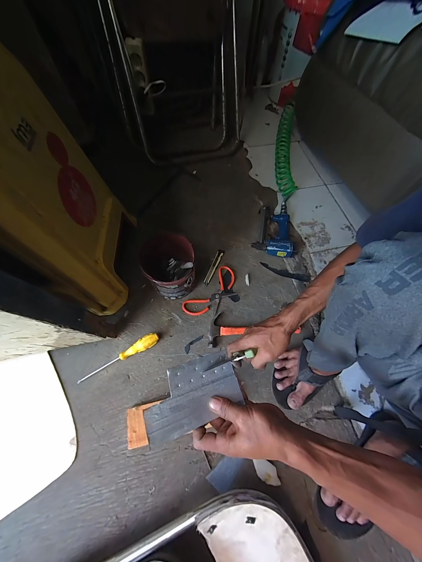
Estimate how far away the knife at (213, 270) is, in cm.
66.9
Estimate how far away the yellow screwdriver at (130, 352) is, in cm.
53.7
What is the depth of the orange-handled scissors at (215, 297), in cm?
62.9
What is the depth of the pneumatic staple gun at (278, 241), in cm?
72.4
